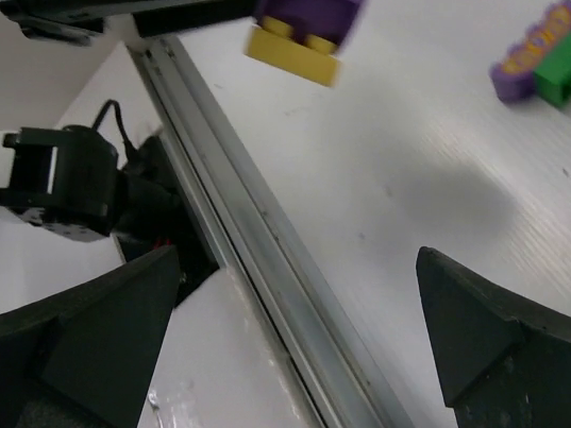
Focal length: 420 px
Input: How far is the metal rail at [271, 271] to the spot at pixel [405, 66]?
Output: 20.5 cm
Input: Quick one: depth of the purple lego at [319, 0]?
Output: 13.9 cm
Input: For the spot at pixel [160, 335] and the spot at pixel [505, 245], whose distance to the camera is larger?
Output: the spot at pixel [505, 245]
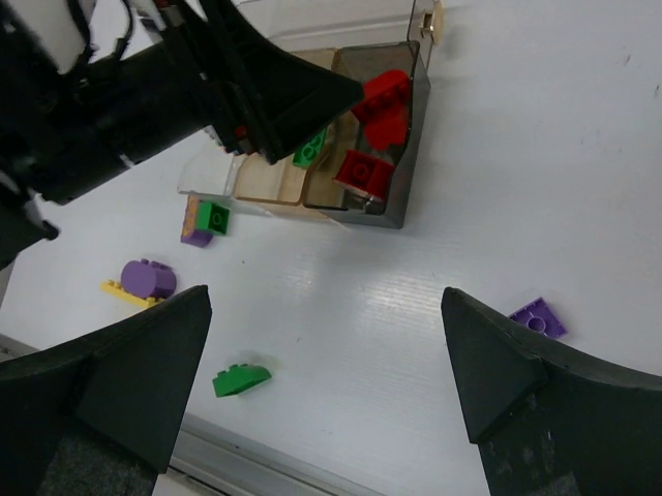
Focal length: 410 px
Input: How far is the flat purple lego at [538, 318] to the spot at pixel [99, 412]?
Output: 29.7 cm
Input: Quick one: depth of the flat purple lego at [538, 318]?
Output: 30.3 cm
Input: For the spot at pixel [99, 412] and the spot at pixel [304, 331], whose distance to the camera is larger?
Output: the spot at pixel [304, 331]
